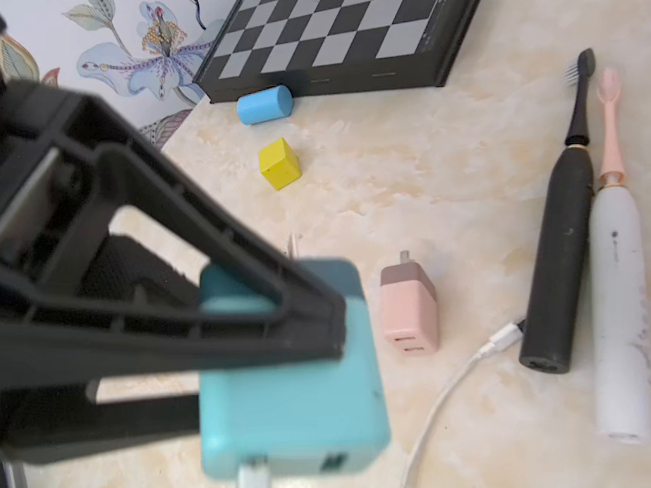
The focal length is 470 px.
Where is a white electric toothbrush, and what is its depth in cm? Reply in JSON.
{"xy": [626, 394], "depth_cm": 22.8}
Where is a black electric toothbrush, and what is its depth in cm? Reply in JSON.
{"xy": [556, 285], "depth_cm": 26.8}
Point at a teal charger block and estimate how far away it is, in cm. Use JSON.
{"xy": [297, 415], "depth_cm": 9.7}
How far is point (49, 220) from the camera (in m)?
0.099
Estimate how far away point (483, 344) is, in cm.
29.7
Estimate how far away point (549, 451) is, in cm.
25.4
